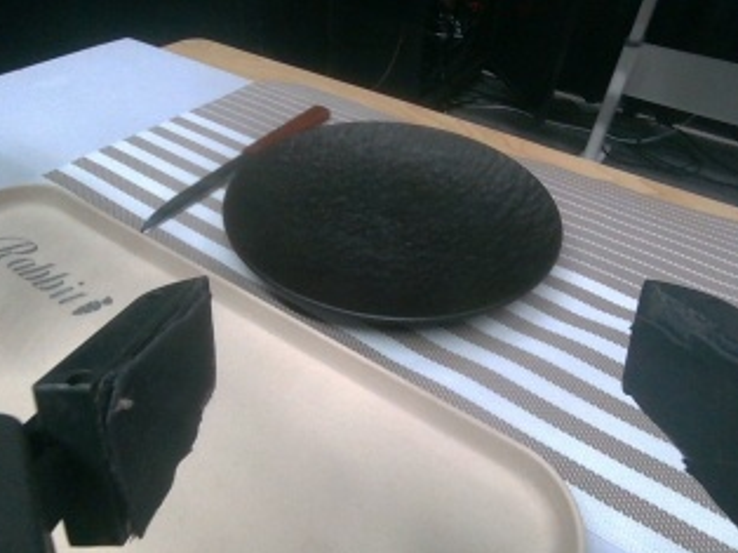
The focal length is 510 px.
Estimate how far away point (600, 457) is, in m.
0.223
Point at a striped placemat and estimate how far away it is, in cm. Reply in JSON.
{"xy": [522, 365], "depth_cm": 25.8}
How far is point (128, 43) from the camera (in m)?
0.561
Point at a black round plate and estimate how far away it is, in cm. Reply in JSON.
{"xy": [396, 227], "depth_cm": 32.6}
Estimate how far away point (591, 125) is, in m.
1.903
